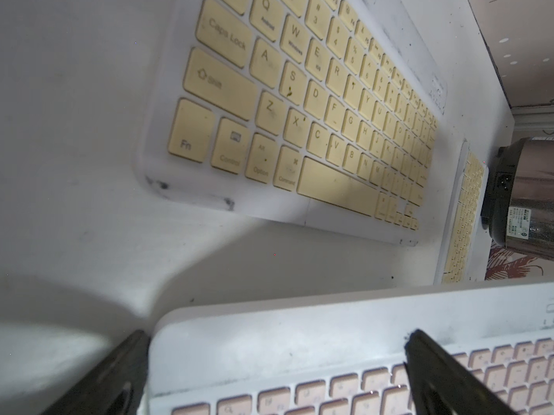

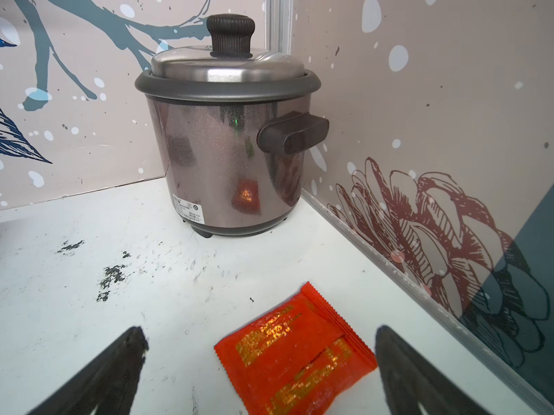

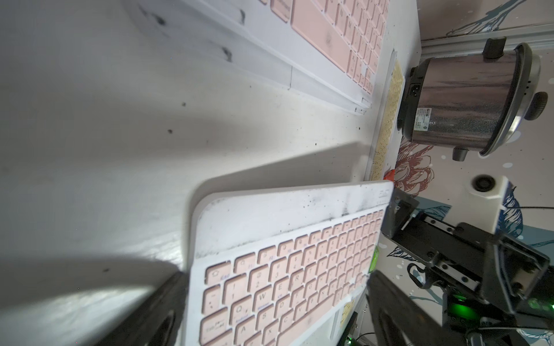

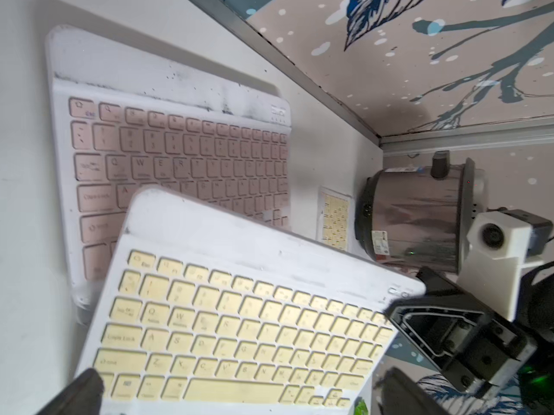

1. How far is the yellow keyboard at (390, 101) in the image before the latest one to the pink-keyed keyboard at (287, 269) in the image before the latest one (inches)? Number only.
13.4
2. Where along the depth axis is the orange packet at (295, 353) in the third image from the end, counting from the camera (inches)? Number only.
7.4
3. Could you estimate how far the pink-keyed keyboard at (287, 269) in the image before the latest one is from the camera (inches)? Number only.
5.3
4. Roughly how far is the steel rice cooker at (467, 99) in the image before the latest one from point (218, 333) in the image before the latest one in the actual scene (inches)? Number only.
20.8
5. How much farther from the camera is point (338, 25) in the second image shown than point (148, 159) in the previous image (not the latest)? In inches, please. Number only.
9.6
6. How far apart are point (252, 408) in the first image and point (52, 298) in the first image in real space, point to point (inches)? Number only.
3.1
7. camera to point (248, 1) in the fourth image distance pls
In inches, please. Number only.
12.2
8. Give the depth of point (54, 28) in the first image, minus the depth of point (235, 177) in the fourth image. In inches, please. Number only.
-8.0
